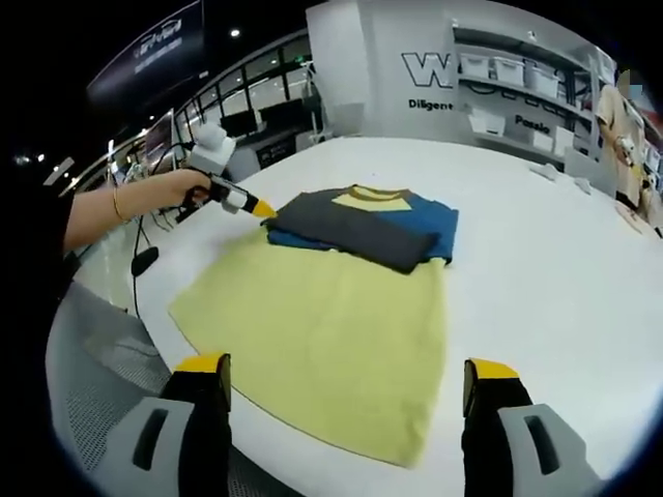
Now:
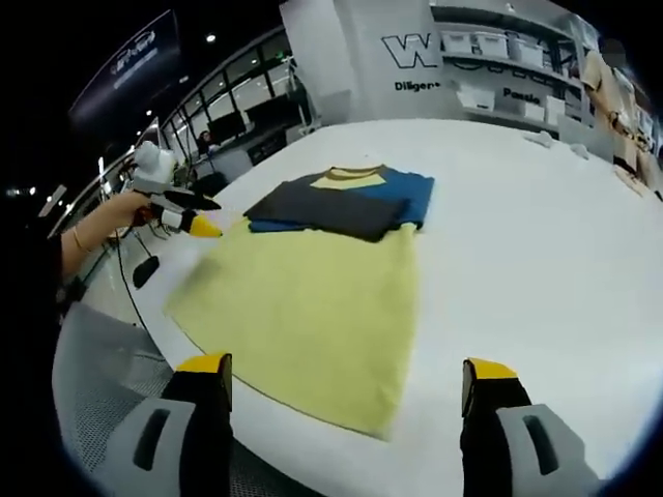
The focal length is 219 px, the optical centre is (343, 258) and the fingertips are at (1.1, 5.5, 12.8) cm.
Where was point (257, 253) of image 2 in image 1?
[275, 266]
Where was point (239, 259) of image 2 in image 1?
[254, 269]
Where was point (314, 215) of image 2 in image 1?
[340, 236]
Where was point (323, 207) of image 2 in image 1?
[350, 229]
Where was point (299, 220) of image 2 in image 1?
[324, 238]
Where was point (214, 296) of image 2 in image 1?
[221, 300]
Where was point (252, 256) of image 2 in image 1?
[269, 268]
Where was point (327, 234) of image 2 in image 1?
[354, 258]
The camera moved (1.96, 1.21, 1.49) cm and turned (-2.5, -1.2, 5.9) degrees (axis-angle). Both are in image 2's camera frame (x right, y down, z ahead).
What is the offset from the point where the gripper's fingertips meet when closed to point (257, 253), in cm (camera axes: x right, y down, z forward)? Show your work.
In image 1: (275, 266)
Lens distortion: too large to triangulate
Depth ≈ 31.2 cm
Right of the camera ≈ -13.0 cm
Down from the camera ≈ -0.9 cm
Offset = (right, down, depth) - fingertips = (-13.0, -0.9, 31.2) - (1.1, 5.5, 12.8) = (-14.1, -6.4, 18.4) cm
Between the fingers? no
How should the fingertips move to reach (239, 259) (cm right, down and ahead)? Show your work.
In image 1: (254, 269)
Lens distortion: too large to triangulate
Depth ≈ 31.3 cm
Right of the camera ≈ -16.1 cm
Down from the camera ≈ 0.1 cm
Offset = (right, down, depth) - fingertips = (-16.1, 0.1, 31.3) - (1.1, 5.5, 12.8) = (-17.2, -5.4, 18.5) cm
Between the fingers? no
